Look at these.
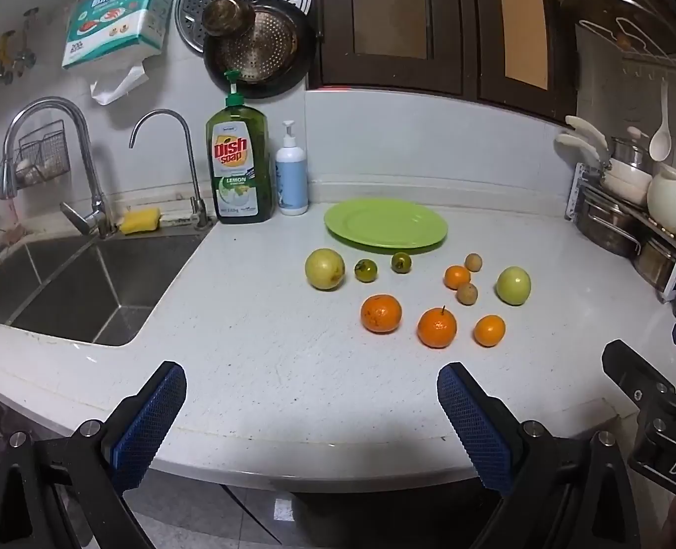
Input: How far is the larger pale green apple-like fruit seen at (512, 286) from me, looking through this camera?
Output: 34.2 cm
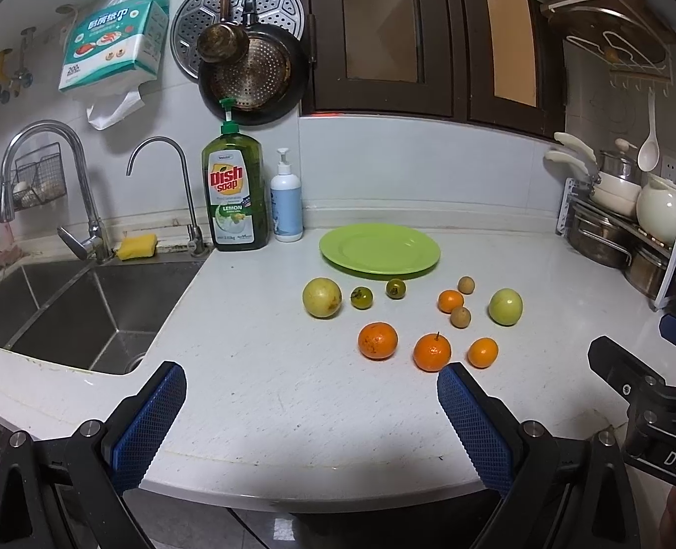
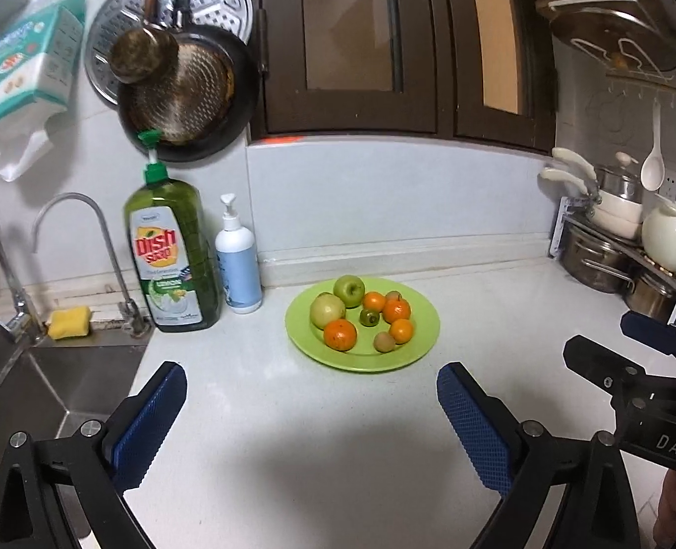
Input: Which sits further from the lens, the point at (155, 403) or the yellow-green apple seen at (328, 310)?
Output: the yellow-green apple seen at (328, 310)
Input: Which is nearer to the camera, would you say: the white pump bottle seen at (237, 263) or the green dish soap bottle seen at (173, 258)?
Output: the green dish soap bottle
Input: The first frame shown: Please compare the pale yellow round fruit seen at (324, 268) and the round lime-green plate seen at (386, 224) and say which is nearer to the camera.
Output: the pale yellow round fruit
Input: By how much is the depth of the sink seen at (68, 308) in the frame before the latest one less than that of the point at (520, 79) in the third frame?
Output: 7.4 cm
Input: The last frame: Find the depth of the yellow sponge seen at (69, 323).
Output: 38.9 cm
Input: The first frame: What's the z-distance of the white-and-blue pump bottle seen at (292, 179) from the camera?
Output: 55.1 cm
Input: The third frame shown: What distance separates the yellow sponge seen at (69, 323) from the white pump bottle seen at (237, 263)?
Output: 36.1 cm
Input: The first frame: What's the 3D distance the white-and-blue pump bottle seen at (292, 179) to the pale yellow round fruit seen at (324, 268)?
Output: 26.9 cm
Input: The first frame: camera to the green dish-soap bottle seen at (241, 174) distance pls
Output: 50.4 cm
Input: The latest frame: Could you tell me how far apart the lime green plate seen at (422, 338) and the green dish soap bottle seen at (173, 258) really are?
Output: 34.9 cm
